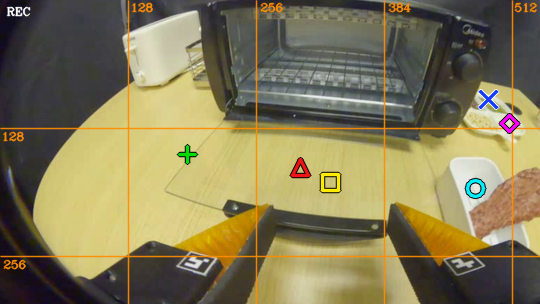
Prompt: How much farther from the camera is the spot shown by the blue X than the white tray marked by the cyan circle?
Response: Roughly 9.9 cm.

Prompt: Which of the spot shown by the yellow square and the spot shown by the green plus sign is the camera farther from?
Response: The spot shown by the green plus sign, it's more distant.

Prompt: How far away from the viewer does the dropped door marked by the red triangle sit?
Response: I'd say 26.6 cm.

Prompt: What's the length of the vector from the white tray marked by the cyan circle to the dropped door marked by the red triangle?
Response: Straight line: 22.6 cm.

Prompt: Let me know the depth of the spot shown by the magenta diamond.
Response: Roughly 22.4 cm.

